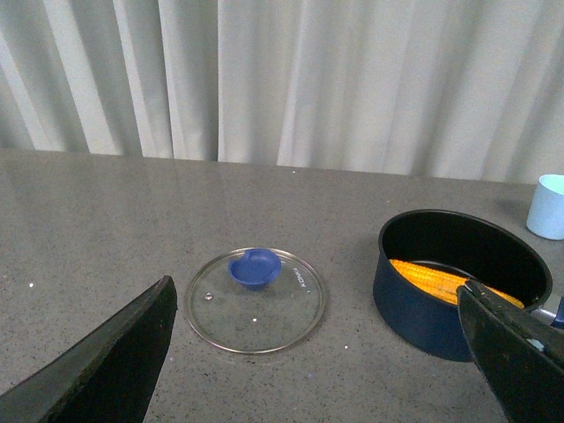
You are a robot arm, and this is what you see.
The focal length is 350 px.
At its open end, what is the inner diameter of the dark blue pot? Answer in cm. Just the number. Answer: 15.4
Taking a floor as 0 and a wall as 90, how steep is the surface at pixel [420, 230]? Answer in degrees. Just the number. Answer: 88
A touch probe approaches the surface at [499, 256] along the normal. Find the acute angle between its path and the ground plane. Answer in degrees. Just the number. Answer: 2
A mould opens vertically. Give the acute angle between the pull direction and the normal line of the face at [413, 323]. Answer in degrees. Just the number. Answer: 85
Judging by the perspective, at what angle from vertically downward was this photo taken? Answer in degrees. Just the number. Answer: 59
